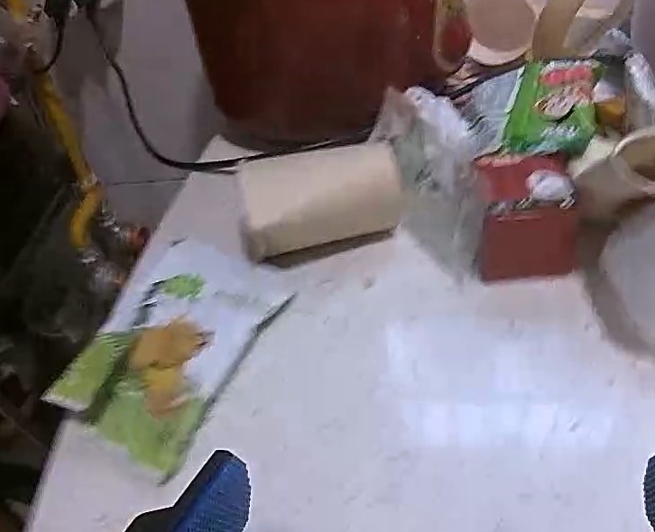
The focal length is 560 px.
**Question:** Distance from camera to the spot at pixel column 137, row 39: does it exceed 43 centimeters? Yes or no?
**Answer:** yes

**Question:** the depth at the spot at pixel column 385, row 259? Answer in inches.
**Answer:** Roughly 12.9 inches from the viewpoint.

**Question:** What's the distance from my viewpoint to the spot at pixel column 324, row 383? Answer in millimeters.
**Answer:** 274 millimeters.

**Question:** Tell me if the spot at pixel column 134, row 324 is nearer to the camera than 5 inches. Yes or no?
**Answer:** no

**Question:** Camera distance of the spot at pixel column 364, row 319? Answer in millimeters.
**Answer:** Estimated at 298 millimeters.

